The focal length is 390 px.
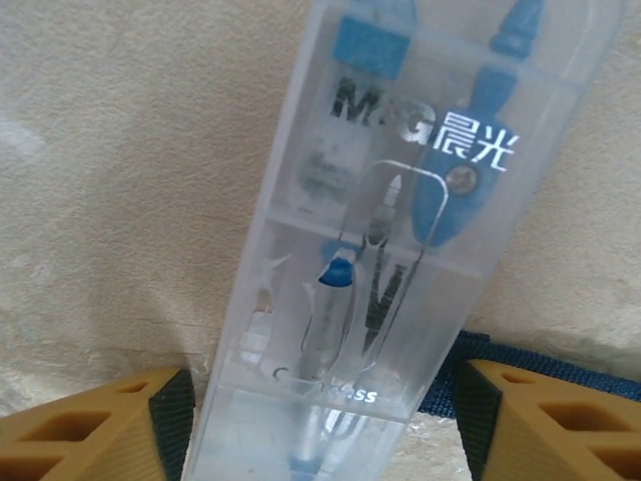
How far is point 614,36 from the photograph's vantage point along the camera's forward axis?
2.71 inches

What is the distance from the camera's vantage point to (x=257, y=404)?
9.3 cm

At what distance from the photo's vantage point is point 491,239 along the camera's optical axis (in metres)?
0.08

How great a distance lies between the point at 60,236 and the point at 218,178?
3.6cm

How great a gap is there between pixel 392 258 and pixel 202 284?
41 mm

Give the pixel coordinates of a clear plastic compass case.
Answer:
(401, 200)

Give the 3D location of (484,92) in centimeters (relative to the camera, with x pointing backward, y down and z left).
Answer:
(-6.6, -2.5, -2.9)

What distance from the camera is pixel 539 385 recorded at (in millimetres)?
75

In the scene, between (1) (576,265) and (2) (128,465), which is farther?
(1) (576,265)

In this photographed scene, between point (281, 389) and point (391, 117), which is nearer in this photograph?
point (391, 117)

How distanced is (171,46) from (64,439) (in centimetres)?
7.3

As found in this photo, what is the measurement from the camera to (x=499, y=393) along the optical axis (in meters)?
0.07

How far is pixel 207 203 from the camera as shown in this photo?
0.255ft

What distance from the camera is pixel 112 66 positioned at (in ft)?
0.22

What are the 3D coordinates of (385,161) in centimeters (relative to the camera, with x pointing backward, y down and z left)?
(-6.9, -1.3, -1.2)

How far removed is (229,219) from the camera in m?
0.08

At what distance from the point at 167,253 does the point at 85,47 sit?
0.04 metres
